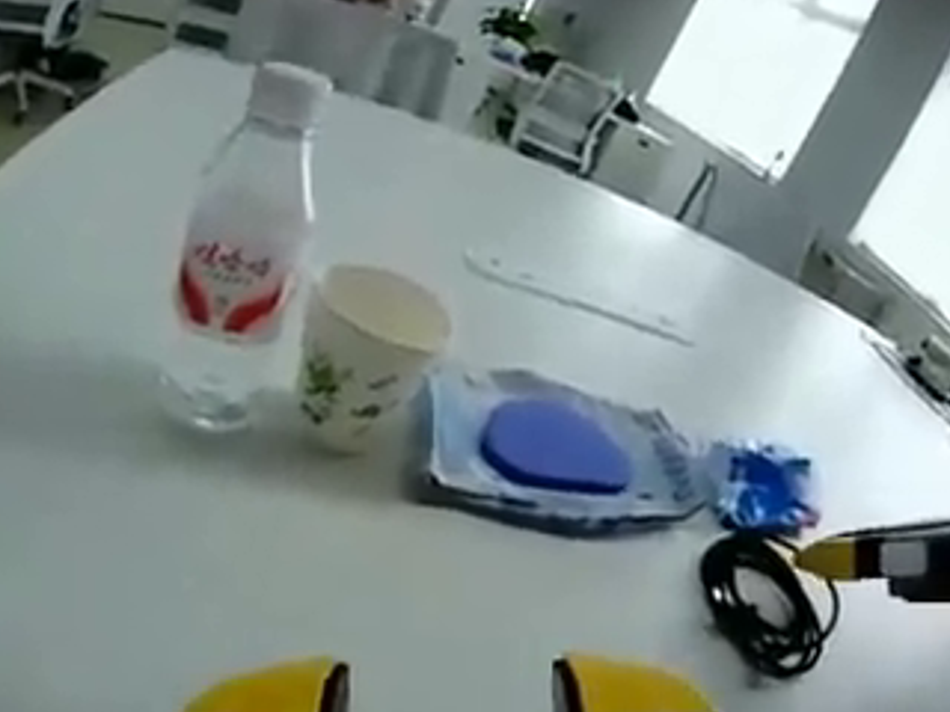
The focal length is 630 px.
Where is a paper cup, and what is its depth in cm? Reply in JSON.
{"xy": [351, 363], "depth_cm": 28.6}
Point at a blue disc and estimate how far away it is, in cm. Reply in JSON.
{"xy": [535, 440], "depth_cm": 38.0}
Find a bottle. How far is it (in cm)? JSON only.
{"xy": [250, 215], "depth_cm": 23.2}
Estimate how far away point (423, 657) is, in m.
0.25
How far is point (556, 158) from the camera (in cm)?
337.9
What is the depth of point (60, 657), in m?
0.18
